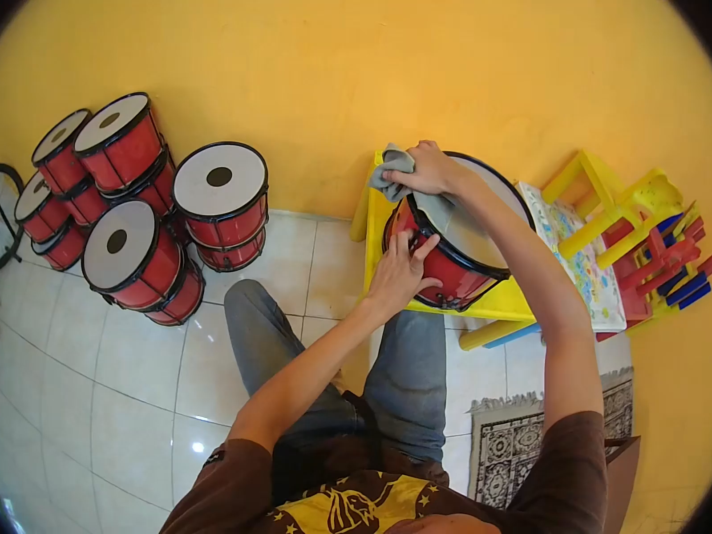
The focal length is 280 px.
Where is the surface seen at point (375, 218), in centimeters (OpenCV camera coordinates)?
(4.5, -10.8, 61.0)

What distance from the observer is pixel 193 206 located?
57.0 centimetres

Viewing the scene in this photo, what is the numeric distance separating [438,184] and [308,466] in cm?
47.7

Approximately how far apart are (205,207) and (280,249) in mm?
423

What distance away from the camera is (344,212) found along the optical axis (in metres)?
1.05

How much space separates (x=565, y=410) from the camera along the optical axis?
6.84 inches

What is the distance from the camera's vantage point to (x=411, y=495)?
0.743 feet

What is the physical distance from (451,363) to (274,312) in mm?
653

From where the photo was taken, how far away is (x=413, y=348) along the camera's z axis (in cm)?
52.6

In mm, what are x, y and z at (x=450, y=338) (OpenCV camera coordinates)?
(345, 255, 928)

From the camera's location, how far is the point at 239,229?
72.4cm

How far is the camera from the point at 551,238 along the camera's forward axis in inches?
26.62

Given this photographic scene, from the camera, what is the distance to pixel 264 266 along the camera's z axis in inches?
38.06

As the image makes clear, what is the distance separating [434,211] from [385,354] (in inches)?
13.29

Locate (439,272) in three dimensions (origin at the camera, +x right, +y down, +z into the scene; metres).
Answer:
(0.146, 0.010, 0.463)

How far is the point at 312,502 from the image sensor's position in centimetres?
22.5
